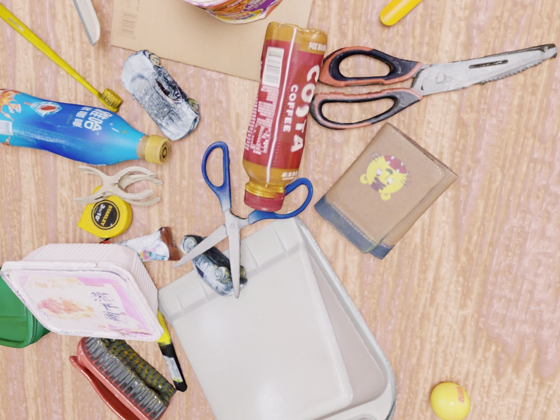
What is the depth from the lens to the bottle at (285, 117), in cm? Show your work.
Edges: (298, 26), (262, 209)
Real size across the line of sight ~ 18.0 cm
Size in the image = sqrt((298 - 262)**2 + (209 - 26)**2) = 187 px
Focal length ~ 540 px
Depth = focal length * real size / size in the image = 540 * 18.0 / 187 = 52.0 cm
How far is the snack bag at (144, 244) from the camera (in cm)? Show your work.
Edges: (120, 245), (170, 228)
Real size across the line of sight ~ 6.3 cm
Size in the image = sqrt((170 - 120)**2 + (245 - 228)**2) = 53 px
Depth = focal length * real size / size in the image = 540 * 6.3 / 53 = 64.2 cm
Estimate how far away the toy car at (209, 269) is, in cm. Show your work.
Edges: (181, 240), (242, 287)
Real size across the line of sight ~ 8.7 cm
Size in the image = sqrt((242 - 181)**2 + (287 - 240)**2) = 77 px
Depth = focal length * real size / size in the image = 540 * 8.7 / 77 = 61.0 cm
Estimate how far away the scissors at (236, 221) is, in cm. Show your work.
Edges: (227, 145), (174, 266)
Real size across the line of sight ~ 14.0 cm
Size in the image = sqrt((227 - 174)**2 + (266 - 145)**2) = 132 px
Depth = focal length * real size / size in the image = 540 * 14.0 / 132 = 57.3 cm
